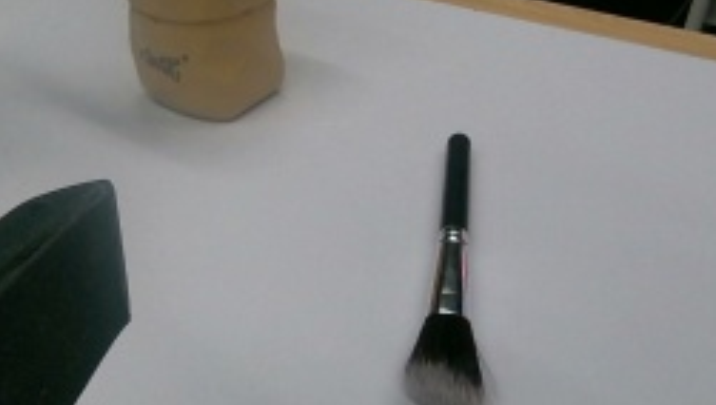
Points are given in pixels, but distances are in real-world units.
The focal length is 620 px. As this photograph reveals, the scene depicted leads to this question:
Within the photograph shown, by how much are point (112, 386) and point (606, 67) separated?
1.051ft

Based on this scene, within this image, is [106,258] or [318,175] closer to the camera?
[106,258]

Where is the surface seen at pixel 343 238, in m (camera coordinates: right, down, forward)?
(-0.006, 0.015, 0.259)

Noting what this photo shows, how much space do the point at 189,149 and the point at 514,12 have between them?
0.307 metres

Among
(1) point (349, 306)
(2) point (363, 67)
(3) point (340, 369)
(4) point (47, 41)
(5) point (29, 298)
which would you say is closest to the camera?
(5) point (29, 298)

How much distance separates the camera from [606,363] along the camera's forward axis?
20.6cm

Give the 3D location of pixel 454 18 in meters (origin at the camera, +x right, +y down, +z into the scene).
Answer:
(0.070, -0.132, 0.440)

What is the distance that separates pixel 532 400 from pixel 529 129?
16.3 cm

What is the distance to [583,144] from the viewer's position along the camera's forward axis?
0.310 meters

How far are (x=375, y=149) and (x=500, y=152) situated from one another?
6.2 cm

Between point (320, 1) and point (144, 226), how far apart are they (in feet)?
0.892

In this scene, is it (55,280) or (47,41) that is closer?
(55,280)

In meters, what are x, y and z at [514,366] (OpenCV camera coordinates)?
(0.052, 0.054, 0.207)

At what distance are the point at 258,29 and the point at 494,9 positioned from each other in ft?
0.837

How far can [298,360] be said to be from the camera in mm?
212

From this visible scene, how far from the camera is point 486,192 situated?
11.03 inches

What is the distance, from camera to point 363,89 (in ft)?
1.180

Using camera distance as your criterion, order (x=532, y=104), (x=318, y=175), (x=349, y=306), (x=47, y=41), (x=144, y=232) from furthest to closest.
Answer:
1. (x=47, y=41)
2. (x=532, y=104)
3. (x=318, y=175)
4. (x=144, y=232)
5. (x=349, y=306)

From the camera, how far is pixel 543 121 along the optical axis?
12.88 inches

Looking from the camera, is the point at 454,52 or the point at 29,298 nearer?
the point at 29,298

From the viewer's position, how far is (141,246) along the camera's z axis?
260 mm

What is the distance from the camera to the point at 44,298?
7.0 cm

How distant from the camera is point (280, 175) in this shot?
11.66 inches
